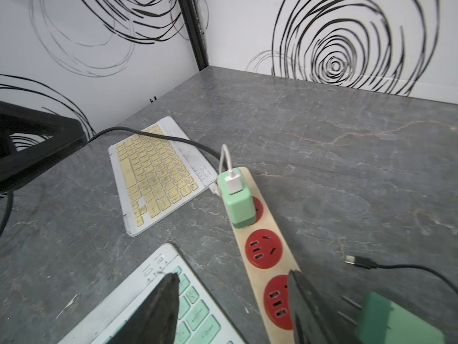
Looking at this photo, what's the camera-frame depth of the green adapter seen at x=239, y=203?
17.7 centimeters.
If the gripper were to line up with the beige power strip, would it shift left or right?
Right.
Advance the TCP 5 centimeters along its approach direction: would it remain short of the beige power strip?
Yes.
